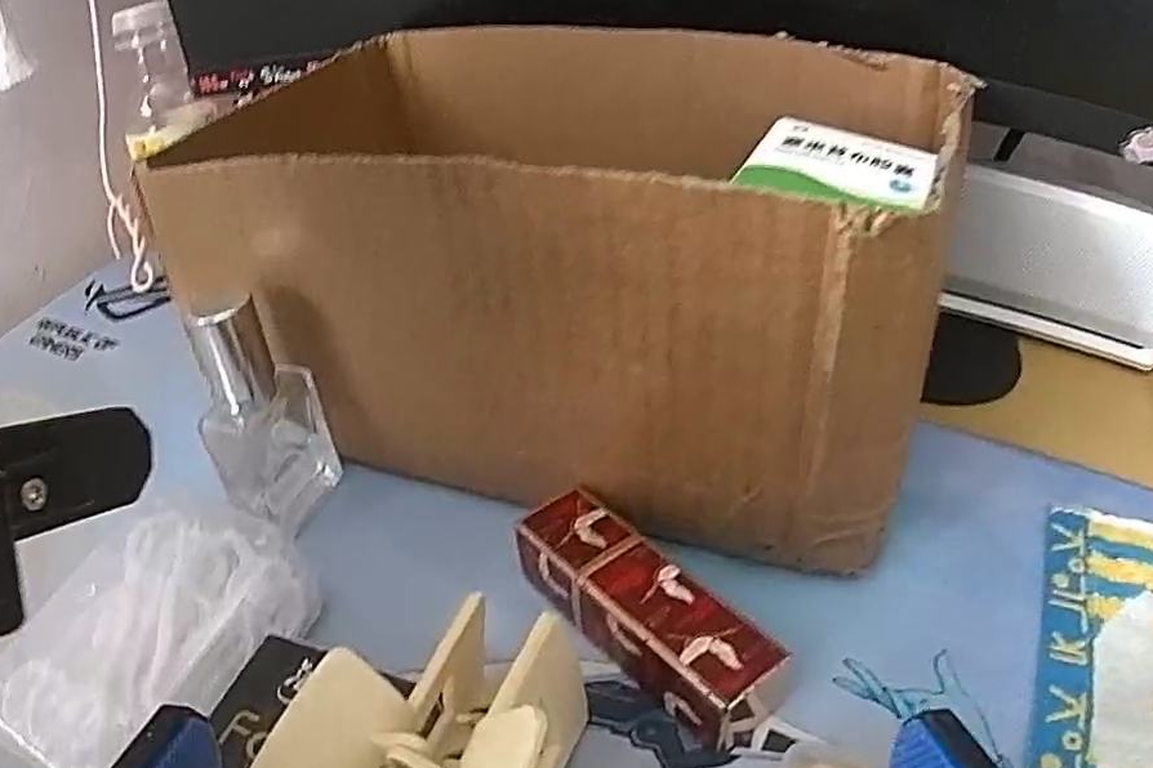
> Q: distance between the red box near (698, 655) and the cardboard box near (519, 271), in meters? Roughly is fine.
Approx. 0.09 m.
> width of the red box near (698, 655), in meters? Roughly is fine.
Approx. 0.03 m.
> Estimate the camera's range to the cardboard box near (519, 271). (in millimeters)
Approx. 168 mm.
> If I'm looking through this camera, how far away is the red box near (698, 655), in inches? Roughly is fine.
Approx. 7 in.
